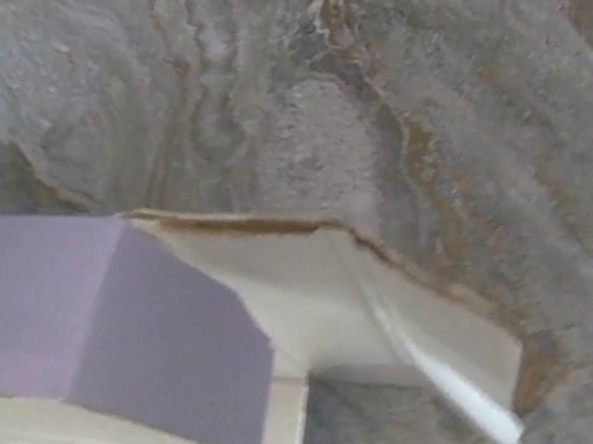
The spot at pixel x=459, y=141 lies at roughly 27.6 cm from the camera.
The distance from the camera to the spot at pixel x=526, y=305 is 24.6 cm.
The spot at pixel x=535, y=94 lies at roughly 27.3 cm from the camera.
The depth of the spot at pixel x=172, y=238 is 14.1 cm.
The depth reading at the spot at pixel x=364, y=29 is 30.7 cm.
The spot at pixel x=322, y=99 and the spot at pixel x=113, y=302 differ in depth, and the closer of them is the spot at pixel x=113, y=302.
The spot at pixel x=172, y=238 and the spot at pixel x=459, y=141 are 16.6 cm apart.
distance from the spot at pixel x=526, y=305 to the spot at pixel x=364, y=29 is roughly 14.1 cm
